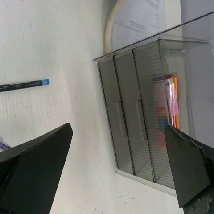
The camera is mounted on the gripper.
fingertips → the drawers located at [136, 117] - 0.180 m
